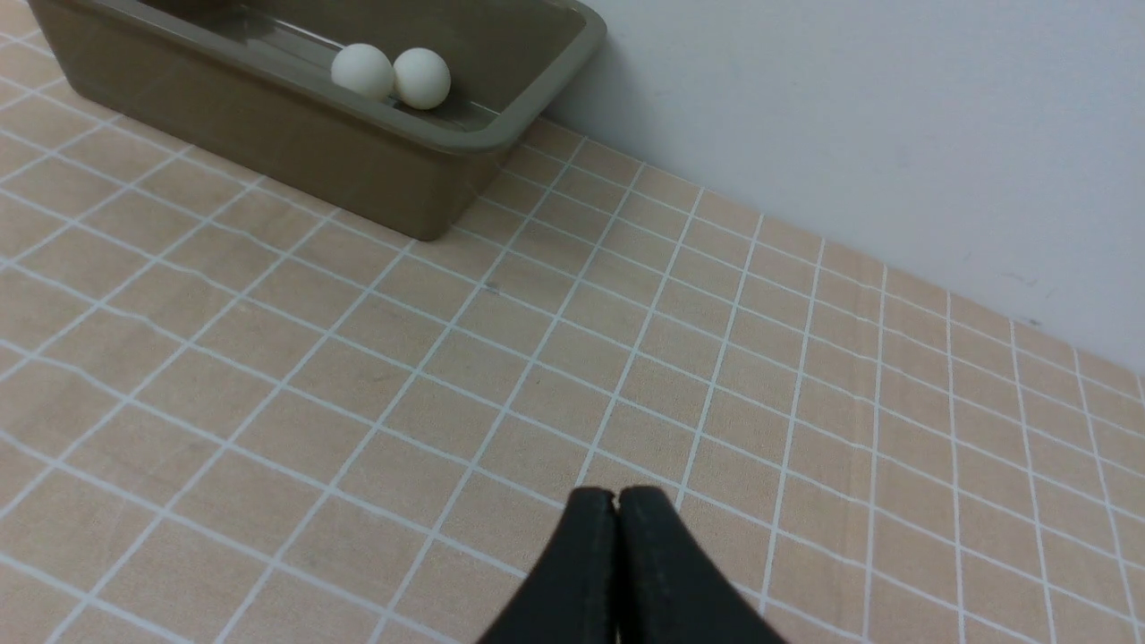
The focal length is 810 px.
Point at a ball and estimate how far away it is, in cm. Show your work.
Pixel: (423, 81)
Edges: (395, 79), (450, 79)
Apparent span = 450 - 395 = 55 px
Physical span ~ 3.7 cm
Depth = focal length * physical span / apparent span = 810 * 3.7 / 55 = 54.5 cm
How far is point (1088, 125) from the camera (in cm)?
50.7
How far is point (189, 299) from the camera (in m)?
0.402
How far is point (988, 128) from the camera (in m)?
0.528
